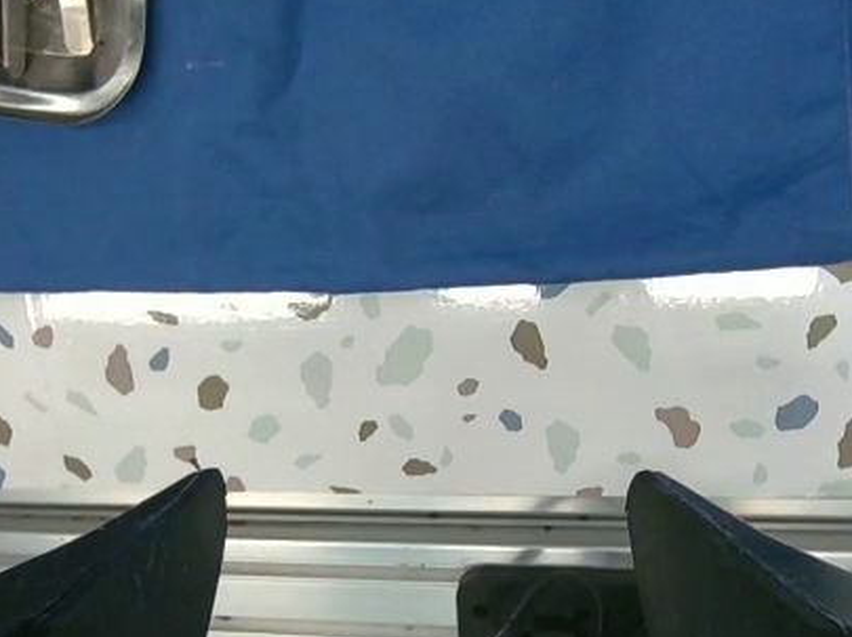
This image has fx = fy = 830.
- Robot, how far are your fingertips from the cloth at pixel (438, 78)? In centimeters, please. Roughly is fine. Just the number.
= 17
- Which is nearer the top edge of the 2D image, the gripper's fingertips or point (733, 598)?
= the gripper's fingertips
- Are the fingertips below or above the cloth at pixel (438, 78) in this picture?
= below
